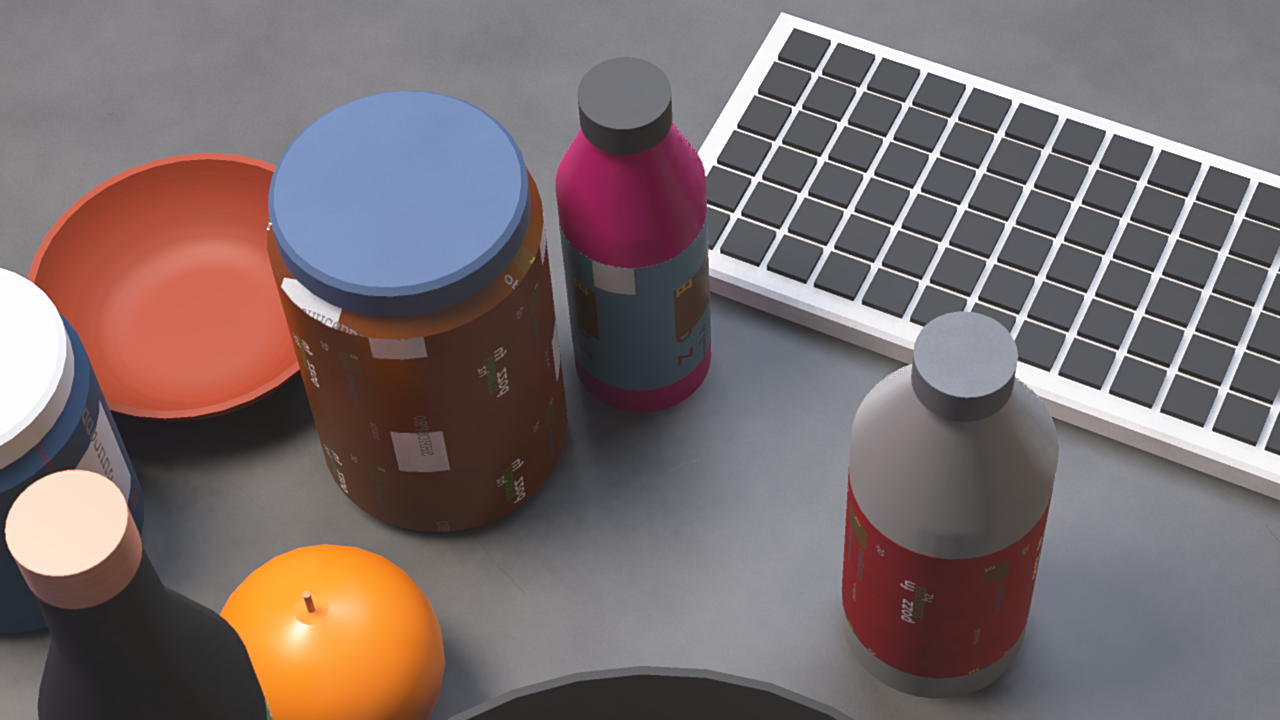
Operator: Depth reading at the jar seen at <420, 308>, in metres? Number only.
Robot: 0.749
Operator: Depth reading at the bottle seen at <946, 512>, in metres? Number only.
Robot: 0.722
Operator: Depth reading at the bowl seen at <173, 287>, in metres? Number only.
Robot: 0.921
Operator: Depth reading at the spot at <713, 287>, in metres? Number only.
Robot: 0.909
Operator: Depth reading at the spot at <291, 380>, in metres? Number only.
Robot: 0.899
